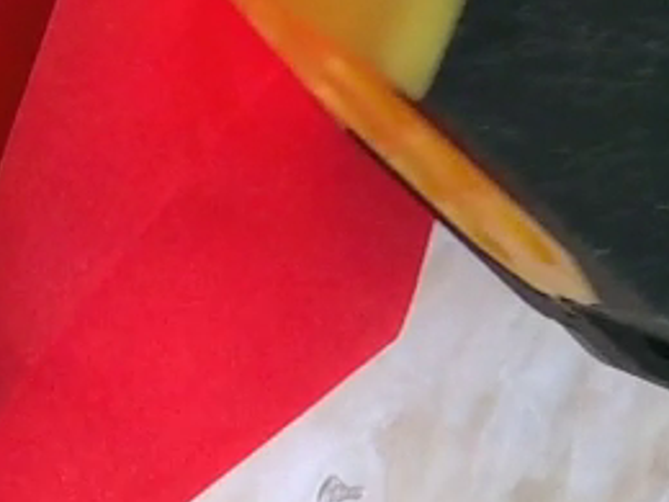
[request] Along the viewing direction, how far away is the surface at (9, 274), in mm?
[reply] Around 113 millimeters.
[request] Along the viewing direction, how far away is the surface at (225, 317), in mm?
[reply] Around 145 millimeters.
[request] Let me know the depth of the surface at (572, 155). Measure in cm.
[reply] Around 9.7 centimeters.
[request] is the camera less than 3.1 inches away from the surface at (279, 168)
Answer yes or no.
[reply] No.
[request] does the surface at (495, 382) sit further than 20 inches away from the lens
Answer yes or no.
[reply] No.
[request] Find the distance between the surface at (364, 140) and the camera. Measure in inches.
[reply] Around 5.8 inches.
